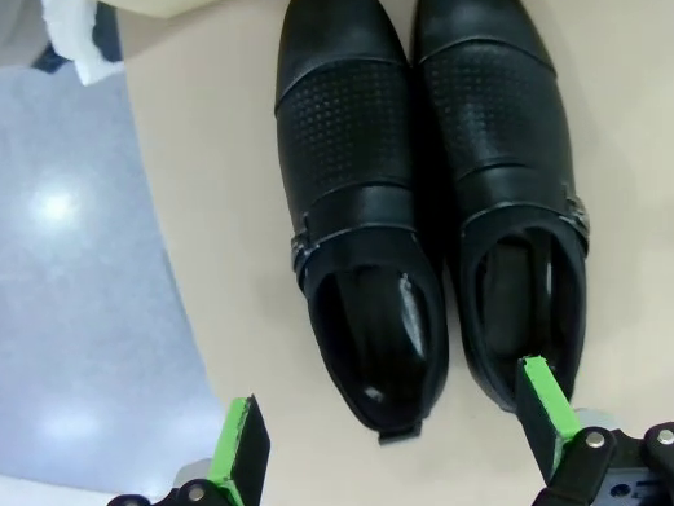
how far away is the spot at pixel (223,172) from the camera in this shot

12.8 in.

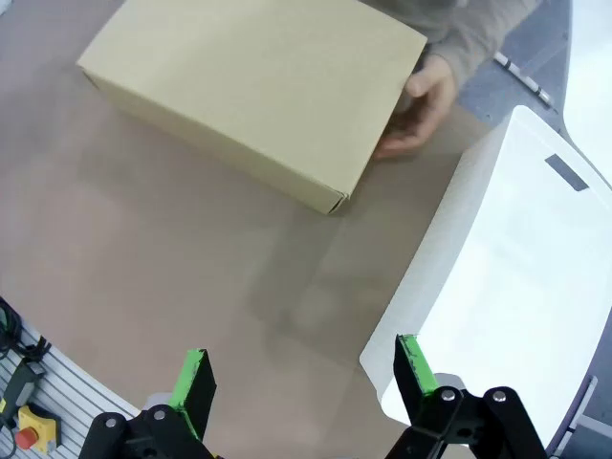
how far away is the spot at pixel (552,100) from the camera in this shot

58.4 in.

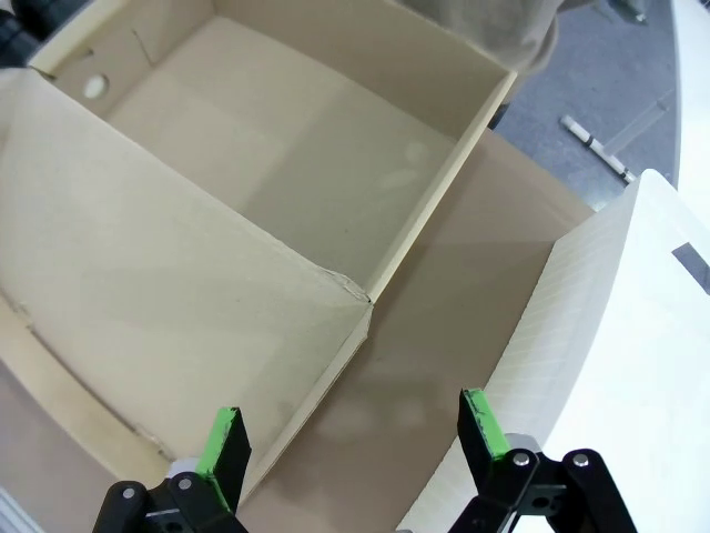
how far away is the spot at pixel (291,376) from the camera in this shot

8.7 in.

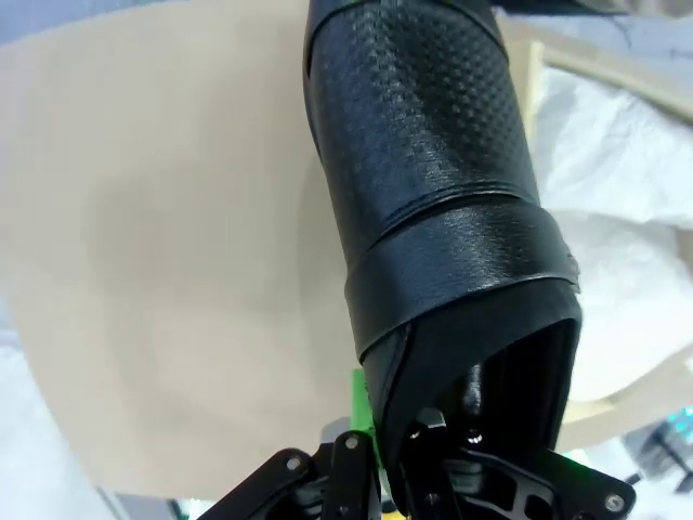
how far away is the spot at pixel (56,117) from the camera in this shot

10.5 in.

